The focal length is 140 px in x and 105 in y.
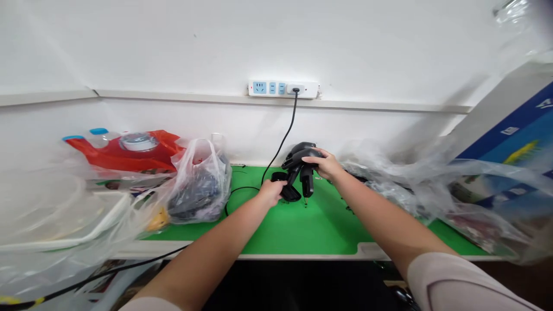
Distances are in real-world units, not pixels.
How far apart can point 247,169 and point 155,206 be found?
12.10 inches

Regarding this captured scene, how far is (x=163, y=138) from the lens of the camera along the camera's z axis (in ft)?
1.221

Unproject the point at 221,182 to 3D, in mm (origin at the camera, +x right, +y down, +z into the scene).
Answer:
(-164, 100, 382)

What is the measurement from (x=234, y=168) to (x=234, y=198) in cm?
18.9

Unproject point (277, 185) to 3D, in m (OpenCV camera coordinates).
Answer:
(-0.006, 0.111, 0.375)

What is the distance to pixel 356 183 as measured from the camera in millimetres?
324

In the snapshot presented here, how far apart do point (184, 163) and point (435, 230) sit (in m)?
0.714

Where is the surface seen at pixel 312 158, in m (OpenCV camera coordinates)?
(0.090, 0.012, 0.376)

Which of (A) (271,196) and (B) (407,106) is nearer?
(A) (271,196)

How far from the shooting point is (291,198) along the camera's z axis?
0.388 m

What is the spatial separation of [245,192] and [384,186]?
1.447 ft

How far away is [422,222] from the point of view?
350 millimetres

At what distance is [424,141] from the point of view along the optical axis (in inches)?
18.92

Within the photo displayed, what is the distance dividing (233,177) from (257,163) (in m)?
0.117

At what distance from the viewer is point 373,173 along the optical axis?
1.610 feet

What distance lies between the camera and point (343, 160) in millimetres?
542

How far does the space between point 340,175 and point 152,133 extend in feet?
1.752

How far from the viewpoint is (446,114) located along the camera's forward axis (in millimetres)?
446

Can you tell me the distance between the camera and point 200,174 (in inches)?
14.13
